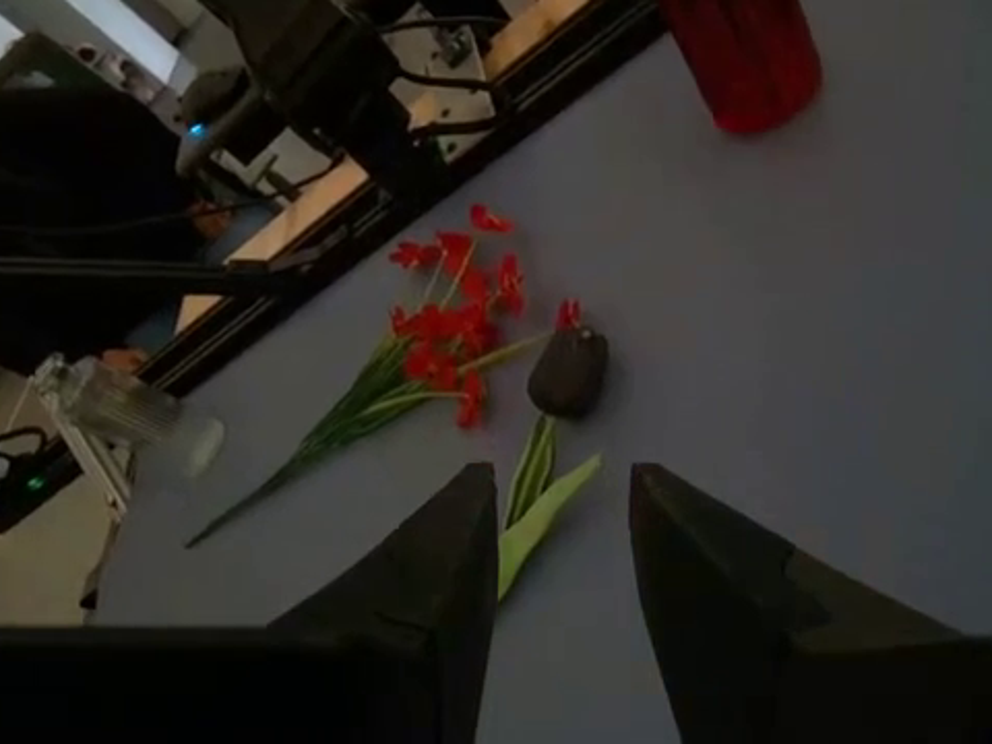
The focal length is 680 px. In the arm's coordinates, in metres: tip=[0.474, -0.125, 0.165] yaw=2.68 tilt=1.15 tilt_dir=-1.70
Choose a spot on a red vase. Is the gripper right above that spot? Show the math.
Red vase: at (742, 38)
Where the gripper would land: (844, 697)
Gap right in the picture ≈ 0.053 m, ignoring height (the point only appears left of the landing spot because of the viewpoint)
Gap up in the picture ≈ 0.266 m
Picture right, in the arm's axes = (cos(yaw), sin(yaw)) = (cos(2.68), sin(2.68)) = (-0.895, 0.445)
Picture up, in the arm's axes = (-sin(yaw), cos(yaw)) = (-0.445, -0.895)
Move = gap right · picture right + gap up · picture up = 0.053 · (-0.895, 0.445) + 0.266 · (-0.445, -0.895) = (-0.166, -0.214) m
New position = tip + move = (0.474, -0.125) + (-0.166, -0.214) = (0.308, -0.339) m
Distance to move = √((-0.166)² + (-0.214)²) = 0.271 m
Lined up (within 0.02 m)? 0.271 ≥ 0.02, so no
